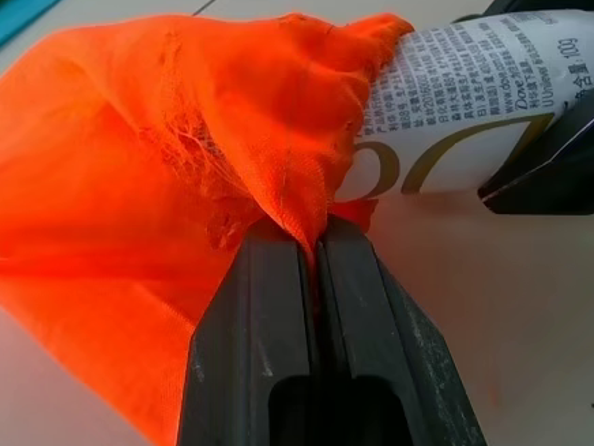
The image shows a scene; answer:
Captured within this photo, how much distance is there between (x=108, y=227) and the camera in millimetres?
131

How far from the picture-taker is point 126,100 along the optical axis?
0.109m

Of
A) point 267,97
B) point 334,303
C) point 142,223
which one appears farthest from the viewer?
point 142,223

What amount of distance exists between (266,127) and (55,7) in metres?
0.318

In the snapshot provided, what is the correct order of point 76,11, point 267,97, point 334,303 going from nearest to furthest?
point 334,303 < point 267,97 < point 76,11

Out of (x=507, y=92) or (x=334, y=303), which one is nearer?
(x=334, y=303)

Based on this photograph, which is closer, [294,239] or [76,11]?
[294,239]

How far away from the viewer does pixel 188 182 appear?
114mm

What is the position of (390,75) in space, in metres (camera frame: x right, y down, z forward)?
(0.020, -0.032, 0.117)

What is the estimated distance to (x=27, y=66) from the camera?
155 millimetres

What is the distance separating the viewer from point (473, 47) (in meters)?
0.123

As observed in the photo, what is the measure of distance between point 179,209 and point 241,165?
0.037m

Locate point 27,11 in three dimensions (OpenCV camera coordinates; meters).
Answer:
(-0.182, -0.143, 0.344)

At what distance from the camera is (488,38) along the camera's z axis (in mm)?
124

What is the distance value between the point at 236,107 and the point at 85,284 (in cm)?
8.2

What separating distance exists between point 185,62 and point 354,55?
36mm

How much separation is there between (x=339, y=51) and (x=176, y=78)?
0.035 meters

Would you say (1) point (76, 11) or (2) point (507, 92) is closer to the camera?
(2) point (507, 92)

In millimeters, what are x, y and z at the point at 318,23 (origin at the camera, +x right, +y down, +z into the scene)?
(4, -42, 113)

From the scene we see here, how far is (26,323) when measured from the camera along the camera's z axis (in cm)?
16.1

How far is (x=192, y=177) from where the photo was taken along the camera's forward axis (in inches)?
4.41

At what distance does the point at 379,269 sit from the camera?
0.250ft
